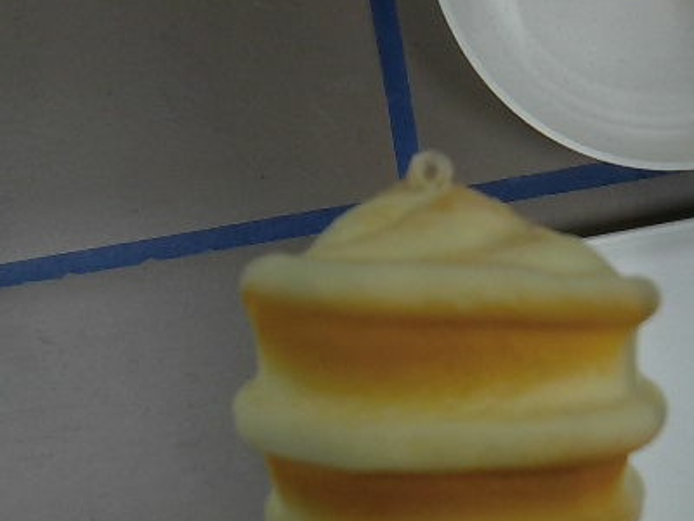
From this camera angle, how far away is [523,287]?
0.323 ft

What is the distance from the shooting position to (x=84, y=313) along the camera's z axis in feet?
1.18

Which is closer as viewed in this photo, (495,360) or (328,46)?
(495,360)

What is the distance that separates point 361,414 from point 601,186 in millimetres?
270

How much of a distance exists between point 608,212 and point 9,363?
27.2 cm

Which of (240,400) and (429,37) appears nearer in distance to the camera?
(240,400)

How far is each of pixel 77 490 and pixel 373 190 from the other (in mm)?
199

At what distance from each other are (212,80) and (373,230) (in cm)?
23.9

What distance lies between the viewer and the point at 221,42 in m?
0.33

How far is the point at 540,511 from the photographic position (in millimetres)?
100

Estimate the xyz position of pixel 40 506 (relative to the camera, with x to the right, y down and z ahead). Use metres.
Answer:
(-0.146, 0.117, 0.383)

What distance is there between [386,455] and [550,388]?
0.073 ft

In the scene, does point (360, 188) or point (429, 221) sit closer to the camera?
point (429, 221)

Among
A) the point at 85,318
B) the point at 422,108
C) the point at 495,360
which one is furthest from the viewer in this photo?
the point at 85,318

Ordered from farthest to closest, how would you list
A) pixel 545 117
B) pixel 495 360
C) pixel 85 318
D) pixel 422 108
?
1. pixel 85 318
2. pixel 422 108
3. pixel 545 117
4. pixel 495 360

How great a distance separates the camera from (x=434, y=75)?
33.4 centimetres

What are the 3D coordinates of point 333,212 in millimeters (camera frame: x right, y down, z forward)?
(-5, -20, 346)

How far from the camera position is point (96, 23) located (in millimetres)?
330

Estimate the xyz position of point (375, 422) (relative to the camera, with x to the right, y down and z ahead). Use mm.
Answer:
(4, 20, 99)

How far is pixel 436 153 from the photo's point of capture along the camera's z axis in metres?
0.34

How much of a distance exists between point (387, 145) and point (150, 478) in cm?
19.0

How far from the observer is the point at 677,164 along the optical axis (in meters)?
0.31

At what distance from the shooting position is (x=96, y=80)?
33.5 centimetres
